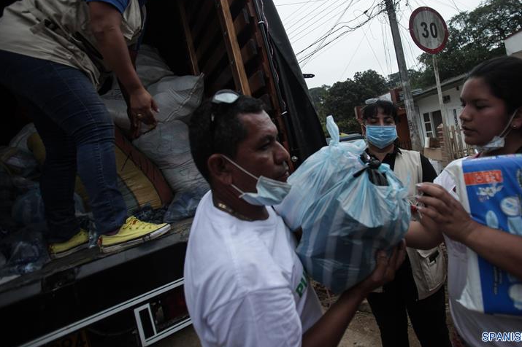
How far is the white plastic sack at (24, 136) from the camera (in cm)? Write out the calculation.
Edges: (30, 123), (17, 148)
True size ≈ 21.3 cm
Apparent size = sqrt((30 - 17)^2 + (148 - 123)^2) = 28 px
Focal length ≈ 300 px
Distance = focal length * true size / apparent size = 300 * 21.3 / 28 = 228.2 cm
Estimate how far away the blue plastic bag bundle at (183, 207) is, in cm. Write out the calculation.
Edges: (163, 221), (207, 188)
True size ≈ 39.7 cm
Apparent size = sqrt((207 - 163)^2 + (221 - 188)^2) = 55 px
Distance = focal length * true size / apparent size = 300 * 39.7 / 55 = 216.5 cm
